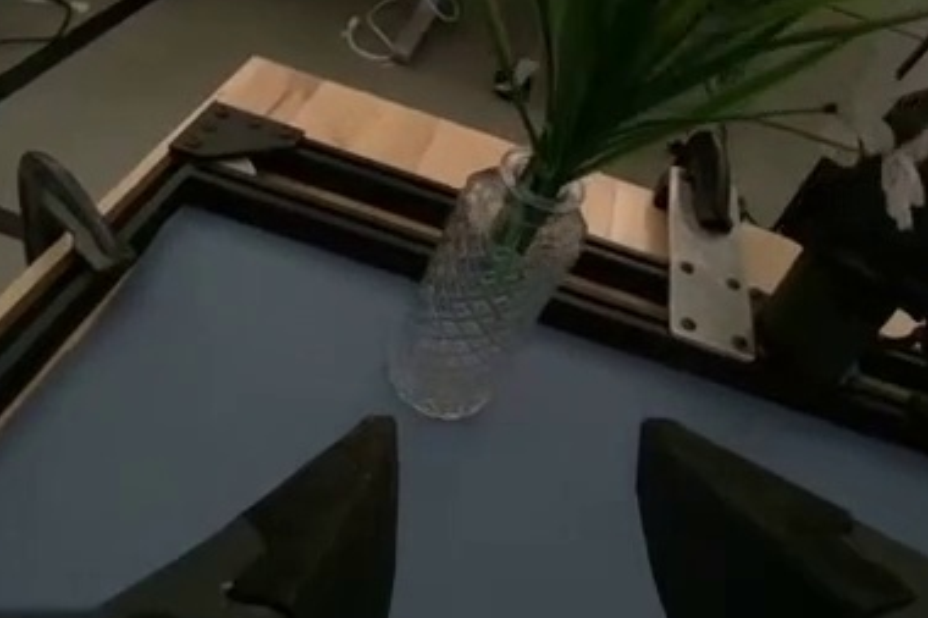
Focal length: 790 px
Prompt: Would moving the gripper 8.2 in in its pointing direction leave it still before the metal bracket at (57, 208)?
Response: Yes.

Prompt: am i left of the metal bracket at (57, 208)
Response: No.

